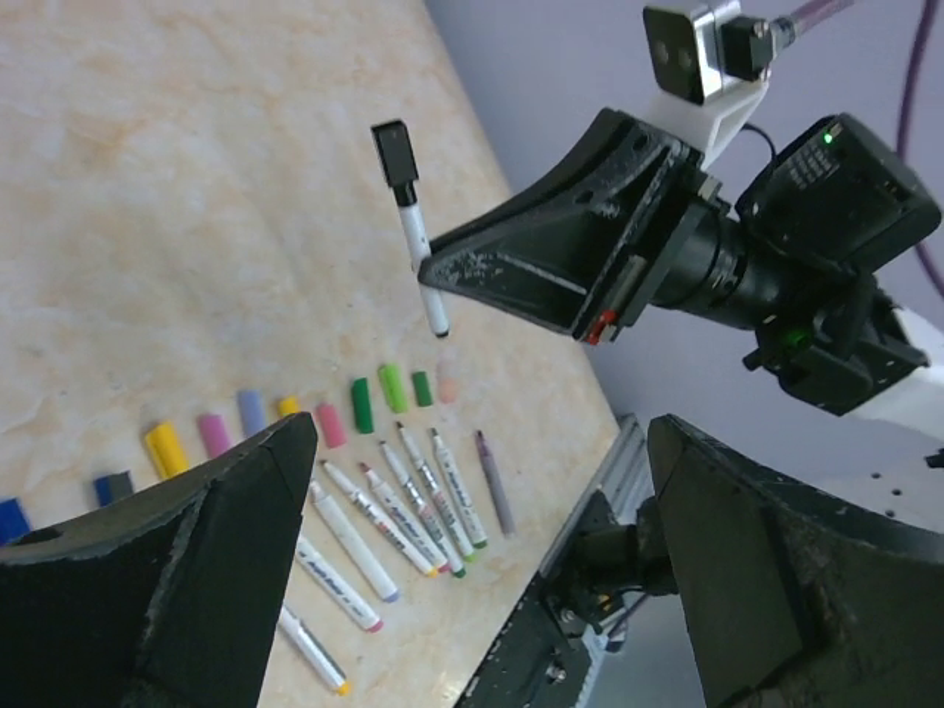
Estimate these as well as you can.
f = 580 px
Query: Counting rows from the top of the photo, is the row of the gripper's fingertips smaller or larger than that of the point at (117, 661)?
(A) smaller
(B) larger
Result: A
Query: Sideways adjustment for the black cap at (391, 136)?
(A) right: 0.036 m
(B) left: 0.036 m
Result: B
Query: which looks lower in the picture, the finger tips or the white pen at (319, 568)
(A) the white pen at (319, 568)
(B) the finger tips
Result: A
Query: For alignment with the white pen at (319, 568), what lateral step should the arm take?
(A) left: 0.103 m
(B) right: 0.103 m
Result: A
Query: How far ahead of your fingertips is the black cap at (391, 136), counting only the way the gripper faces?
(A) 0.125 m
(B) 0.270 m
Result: A
